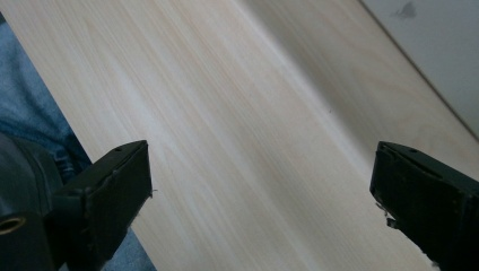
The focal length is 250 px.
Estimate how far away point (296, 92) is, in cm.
21.8
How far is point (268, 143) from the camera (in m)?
0.215
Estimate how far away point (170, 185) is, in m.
0.219
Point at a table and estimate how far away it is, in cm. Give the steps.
Location: (237, 130)
Endpoints: (77, 135), (469, 135)
Size in the image = 469 − 77 = 392 px
True size ≈ 34.6 cm
Distance from the camera = focal length × true size ÷ size in the image = 250 × 34.6 ÷ 392 = 22.1 cm
